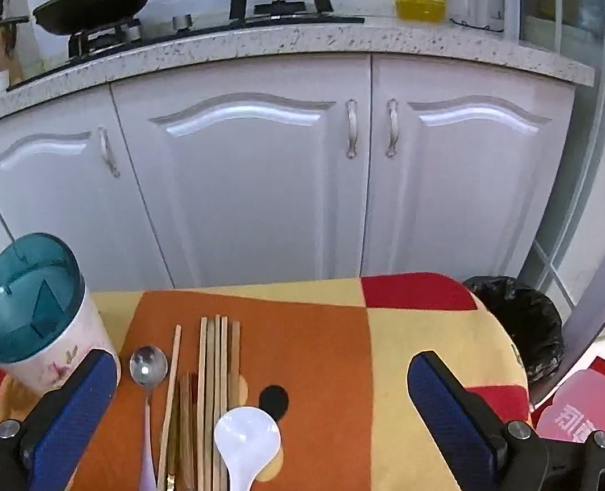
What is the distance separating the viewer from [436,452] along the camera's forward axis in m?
0.240

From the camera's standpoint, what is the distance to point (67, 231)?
27.32 inches

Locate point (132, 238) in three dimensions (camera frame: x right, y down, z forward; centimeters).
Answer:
(-37.7, -1.6, 71.4)

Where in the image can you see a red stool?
[600, 420]

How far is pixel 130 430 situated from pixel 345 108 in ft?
1.774

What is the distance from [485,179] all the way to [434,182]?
0.379ft

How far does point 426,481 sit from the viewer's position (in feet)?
0.725

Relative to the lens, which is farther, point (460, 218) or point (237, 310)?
point (460, 218)

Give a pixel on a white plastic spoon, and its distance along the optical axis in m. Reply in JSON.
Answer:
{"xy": [244, 454], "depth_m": 0.236}

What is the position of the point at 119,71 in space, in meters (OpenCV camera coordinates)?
(-0.286, -0.288, 0.459)

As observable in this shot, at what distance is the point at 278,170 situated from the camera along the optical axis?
2.033 feet

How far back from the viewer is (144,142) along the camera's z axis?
1.875 feet

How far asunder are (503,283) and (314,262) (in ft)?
1.503

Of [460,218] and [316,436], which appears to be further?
[460,218]

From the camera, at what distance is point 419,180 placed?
63.3 cm

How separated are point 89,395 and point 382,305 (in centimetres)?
32.5

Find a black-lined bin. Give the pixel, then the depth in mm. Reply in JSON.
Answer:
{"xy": [520, 324], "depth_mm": 664}

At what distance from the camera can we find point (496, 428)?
6.8 cm

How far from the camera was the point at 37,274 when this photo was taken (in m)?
0.264

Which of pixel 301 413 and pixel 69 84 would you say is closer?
pixel 301 413

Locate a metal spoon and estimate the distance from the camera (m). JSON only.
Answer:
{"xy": [149, 398], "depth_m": 0.285}
